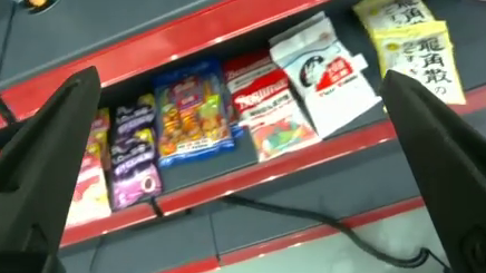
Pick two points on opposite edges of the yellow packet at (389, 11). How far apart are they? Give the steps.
Physical span ≈ 13.0 cm
Edge pixels: (360, 20), (422, 2)
Span in pixels = √((422 - 360)² + (20 - 2)²) = 65 px
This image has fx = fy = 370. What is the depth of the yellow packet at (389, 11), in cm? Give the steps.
Distance from the camera = focal length · physical span / span in pixels = 370 · 13.0 / 65 = 74.0 cm
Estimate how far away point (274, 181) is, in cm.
109.7
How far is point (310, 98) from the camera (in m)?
0.72
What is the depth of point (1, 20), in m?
0.52
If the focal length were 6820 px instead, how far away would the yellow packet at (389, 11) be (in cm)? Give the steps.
Distance from the camera = focal length · physical span / span in pixels = 6820 · 13.0 / 65 = 1364.0 cm
